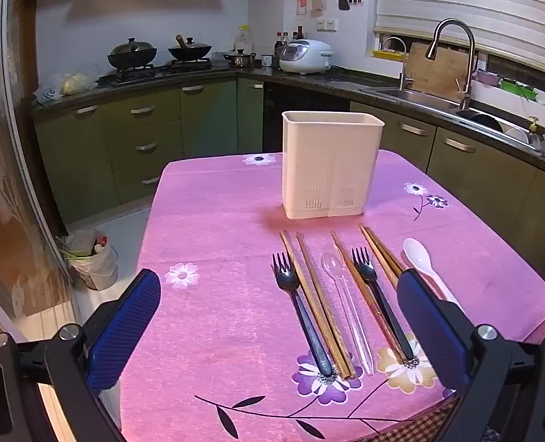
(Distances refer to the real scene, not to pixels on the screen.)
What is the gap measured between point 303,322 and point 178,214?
0.269 metres

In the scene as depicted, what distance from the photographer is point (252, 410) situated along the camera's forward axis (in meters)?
0.209

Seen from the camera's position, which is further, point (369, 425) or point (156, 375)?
point (156, 375)

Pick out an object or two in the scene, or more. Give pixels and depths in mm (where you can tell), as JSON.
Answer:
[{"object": "bin", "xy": [93, 265], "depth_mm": 1058}, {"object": "white two-compartment utensil holder", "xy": [331, 164], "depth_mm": 397}, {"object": "clear plastic spoon", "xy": [343, 297]}, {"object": "pink table", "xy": [211, 260], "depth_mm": 368}, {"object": "white spoon", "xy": [425, 262], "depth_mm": 353}]

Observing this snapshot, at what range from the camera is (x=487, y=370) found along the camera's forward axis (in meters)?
0.051

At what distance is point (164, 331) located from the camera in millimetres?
272

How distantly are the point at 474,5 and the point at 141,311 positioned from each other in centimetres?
176.6

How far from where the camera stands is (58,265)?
3.349 feet

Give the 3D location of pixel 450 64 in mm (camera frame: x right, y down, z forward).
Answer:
(930, -792, 1110)

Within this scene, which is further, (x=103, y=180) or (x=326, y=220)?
(x=103, y=180)

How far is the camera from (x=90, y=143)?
50.28 inches

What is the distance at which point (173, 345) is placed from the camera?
26.0cm

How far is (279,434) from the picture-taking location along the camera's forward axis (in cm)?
19.0

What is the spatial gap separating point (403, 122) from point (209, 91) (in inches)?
45.83

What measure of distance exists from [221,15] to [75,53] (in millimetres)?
1192

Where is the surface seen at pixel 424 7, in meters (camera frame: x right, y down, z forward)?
(0.863, -1.182, 1.107)

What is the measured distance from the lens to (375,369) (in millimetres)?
240

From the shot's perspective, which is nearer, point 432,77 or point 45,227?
point 45,227
